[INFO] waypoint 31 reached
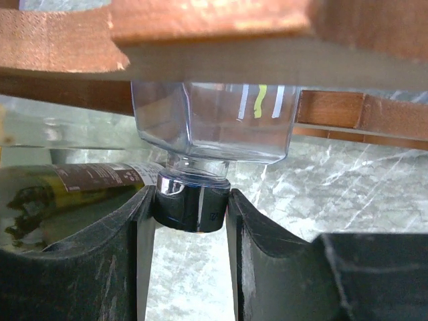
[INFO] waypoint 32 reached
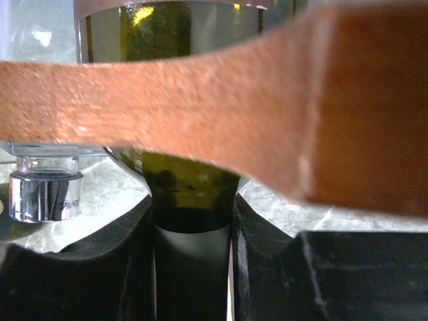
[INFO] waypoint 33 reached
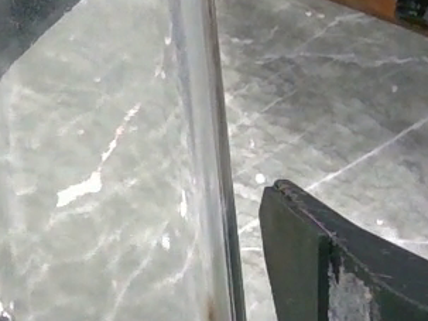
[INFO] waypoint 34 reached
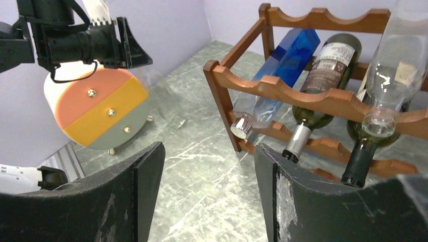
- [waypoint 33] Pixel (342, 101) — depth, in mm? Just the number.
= 515
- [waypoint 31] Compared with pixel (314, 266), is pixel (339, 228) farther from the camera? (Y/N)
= Y
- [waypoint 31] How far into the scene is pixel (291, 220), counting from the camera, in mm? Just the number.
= 285
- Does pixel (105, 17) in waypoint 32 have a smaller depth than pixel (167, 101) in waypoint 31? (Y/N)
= Y
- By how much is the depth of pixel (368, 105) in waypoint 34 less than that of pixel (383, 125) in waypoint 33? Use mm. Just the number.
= 239
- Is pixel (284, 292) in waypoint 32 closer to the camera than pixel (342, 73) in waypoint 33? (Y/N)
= Y
